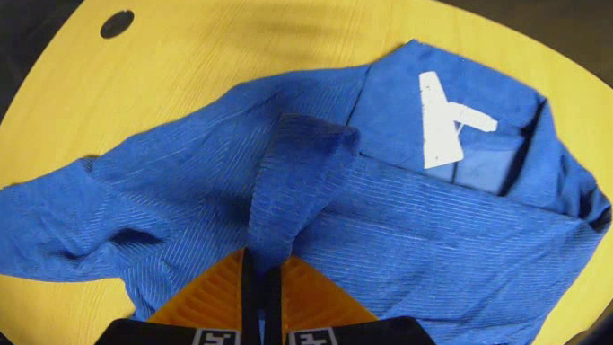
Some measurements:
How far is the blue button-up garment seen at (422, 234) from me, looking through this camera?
0.207 metres
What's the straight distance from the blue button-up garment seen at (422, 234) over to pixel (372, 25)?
0.231 metres
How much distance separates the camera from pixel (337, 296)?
0.106 metres
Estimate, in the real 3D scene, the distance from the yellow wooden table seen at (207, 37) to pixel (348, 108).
0.177 metres
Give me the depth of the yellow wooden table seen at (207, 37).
0.264 metres
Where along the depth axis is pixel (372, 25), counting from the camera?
0.261 metres
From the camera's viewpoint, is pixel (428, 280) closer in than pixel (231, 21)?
Yes
